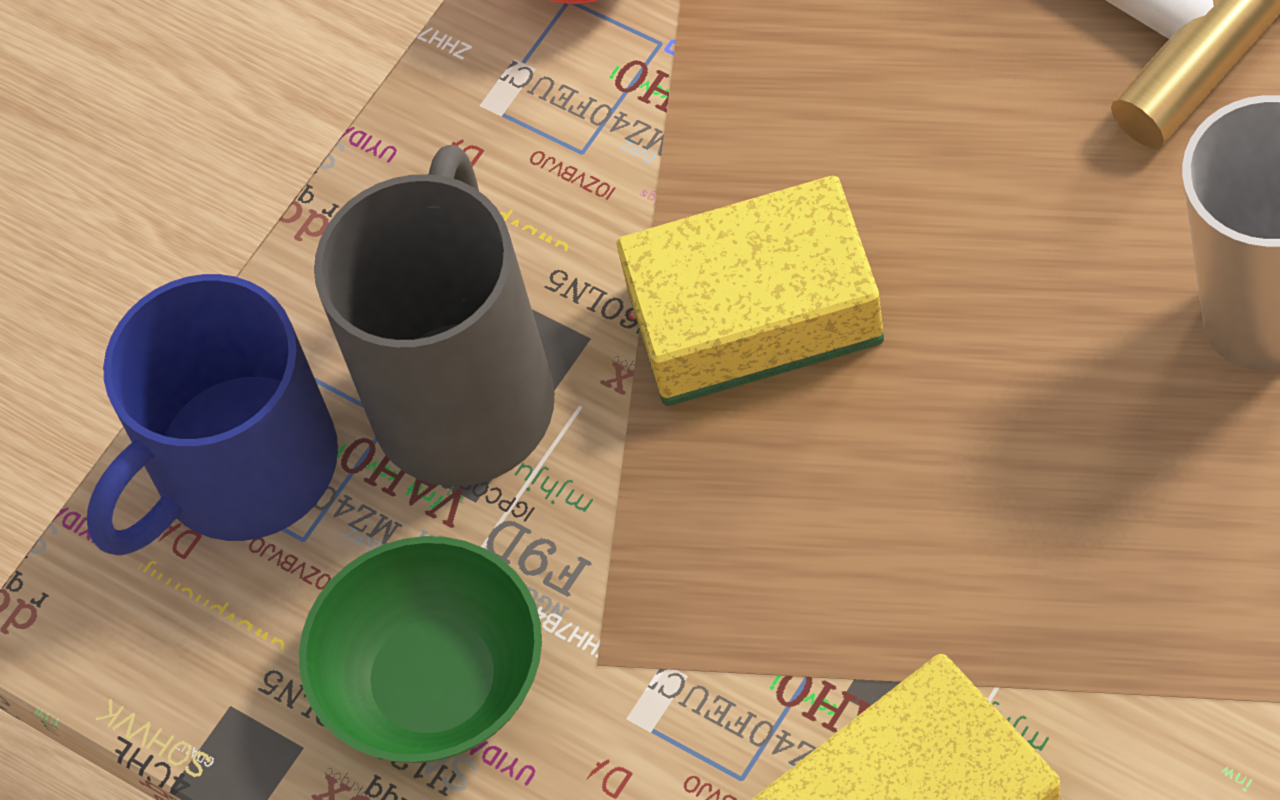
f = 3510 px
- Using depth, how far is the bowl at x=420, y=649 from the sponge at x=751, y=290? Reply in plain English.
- Roughly 0.19 meters.
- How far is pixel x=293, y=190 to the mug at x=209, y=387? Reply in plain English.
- Around 0.95 meters.
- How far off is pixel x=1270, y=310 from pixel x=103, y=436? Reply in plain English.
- About 1.14 meters apart.
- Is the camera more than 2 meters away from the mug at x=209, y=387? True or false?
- False
